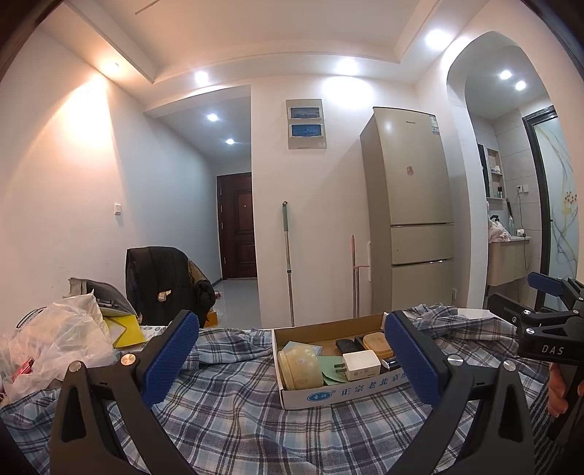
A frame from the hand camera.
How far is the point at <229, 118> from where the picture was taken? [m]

approximately 2.50 m

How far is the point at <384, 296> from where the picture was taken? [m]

approximately 1.47 m

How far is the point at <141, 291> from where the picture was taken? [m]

approximately 1.23 m

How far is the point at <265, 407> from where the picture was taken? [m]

approximately 0.24 m

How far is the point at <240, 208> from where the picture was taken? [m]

approximately 4.38 m

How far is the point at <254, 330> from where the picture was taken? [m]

approximately 0.49 m

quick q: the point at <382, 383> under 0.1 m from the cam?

nope

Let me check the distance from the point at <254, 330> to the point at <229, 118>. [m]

approximately 2.84 m

